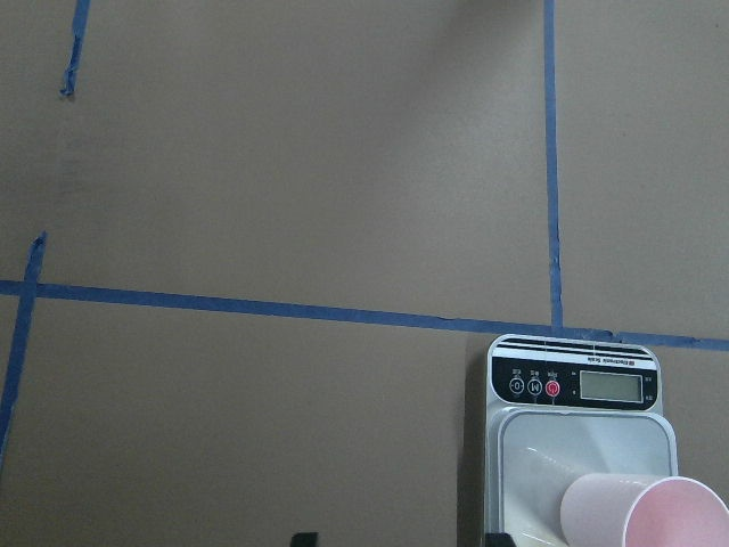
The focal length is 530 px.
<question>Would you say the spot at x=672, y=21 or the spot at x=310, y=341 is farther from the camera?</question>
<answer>the spot at x=672, y=21</answer>
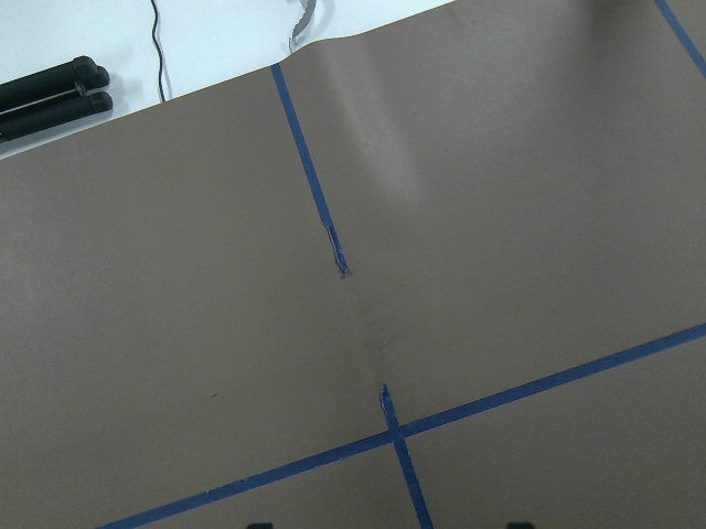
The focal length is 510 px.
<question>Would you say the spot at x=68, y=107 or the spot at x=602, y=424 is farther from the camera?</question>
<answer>the spot at x=68, y=107</answer>
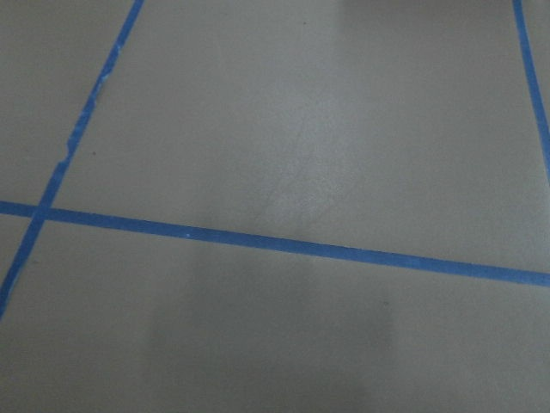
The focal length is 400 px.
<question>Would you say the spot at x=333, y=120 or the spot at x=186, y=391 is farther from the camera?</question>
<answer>the spot at x=333, y=120</answer>
